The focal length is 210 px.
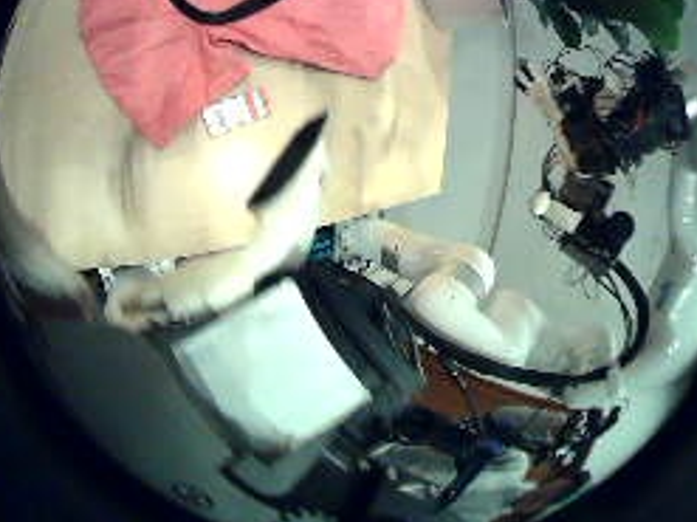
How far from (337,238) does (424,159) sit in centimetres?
33.1

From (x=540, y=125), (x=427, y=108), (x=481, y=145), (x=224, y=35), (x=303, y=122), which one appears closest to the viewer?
(x=224, y=35)

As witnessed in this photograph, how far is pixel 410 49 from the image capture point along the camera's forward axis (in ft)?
1.026

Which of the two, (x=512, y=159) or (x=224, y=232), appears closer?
(x=224, y=232)

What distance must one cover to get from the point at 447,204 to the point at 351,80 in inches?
38.75

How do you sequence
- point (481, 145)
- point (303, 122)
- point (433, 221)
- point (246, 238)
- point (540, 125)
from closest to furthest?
point (303, 122)
point (246, 238)
point (540, 125)
point (481, 145)
point (433, 221)

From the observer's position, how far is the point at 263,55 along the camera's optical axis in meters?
0.177

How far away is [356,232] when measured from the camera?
1.540 feet

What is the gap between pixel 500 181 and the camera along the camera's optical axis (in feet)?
2.773

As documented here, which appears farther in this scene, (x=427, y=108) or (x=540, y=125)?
(x=540, y=125)

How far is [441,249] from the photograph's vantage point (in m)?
0.361

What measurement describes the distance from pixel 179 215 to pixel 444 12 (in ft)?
2.415

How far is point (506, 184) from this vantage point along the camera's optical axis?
2.732ft

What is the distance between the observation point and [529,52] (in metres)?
0.411

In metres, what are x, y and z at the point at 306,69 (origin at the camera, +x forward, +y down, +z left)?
(0.227, -0.274, 0.074)

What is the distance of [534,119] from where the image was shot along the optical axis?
0.582 m

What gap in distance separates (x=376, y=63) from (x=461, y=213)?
982 millimetres

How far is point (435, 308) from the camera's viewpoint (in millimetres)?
281

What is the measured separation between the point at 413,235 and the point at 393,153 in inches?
7.71

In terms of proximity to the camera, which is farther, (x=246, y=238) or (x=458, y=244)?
(x=458, y=244)

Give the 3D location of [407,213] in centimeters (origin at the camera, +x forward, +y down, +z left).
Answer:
(129.7, -28.5, -37.1)

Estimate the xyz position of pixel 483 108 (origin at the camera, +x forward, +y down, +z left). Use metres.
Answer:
(0.716, -0.674, -0.669)

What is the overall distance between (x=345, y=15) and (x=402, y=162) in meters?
0.353
